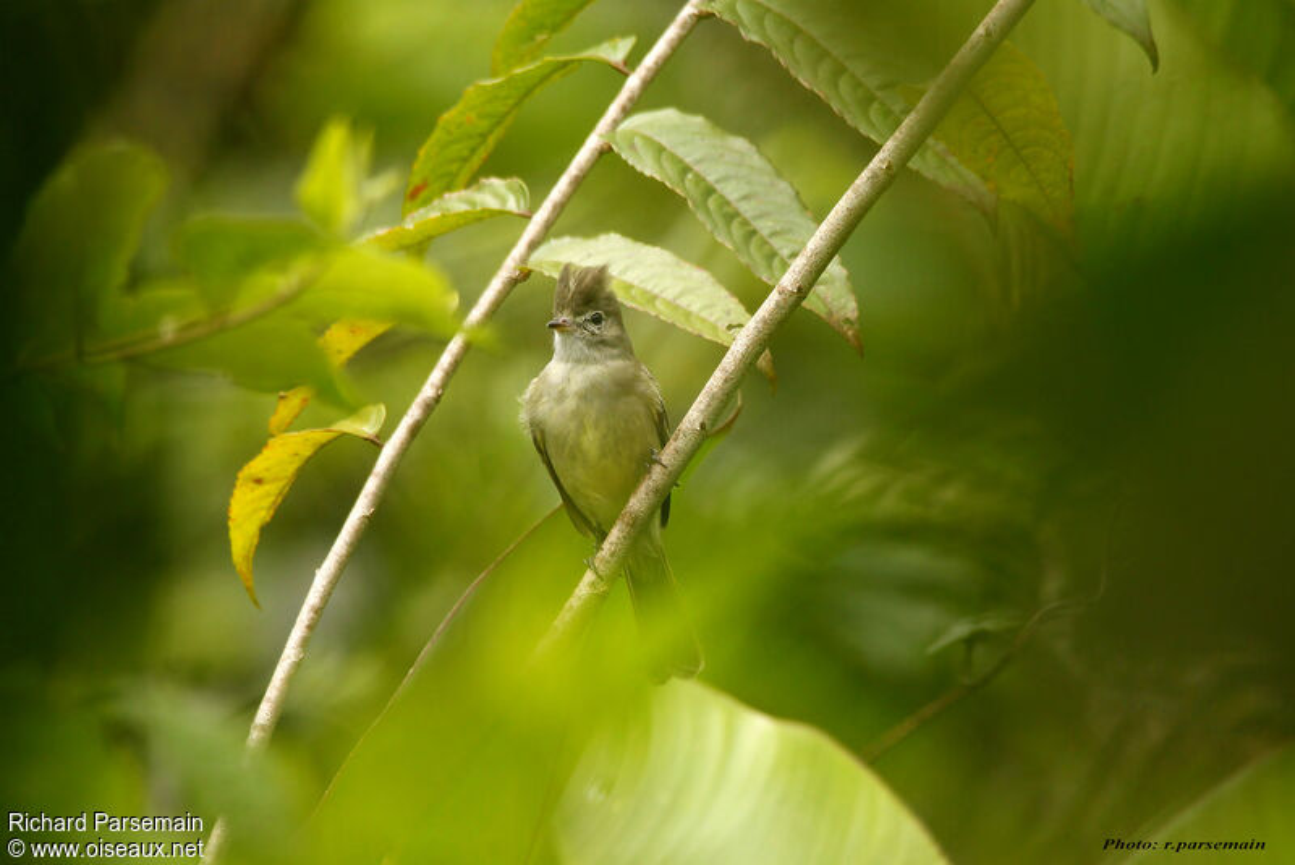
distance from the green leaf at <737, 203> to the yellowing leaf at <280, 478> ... 19 centimetres
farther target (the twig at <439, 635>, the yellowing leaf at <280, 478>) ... The yellowing leaf
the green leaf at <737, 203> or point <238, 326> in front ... Point <238, 326>
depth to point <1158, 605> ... 55 centimetres
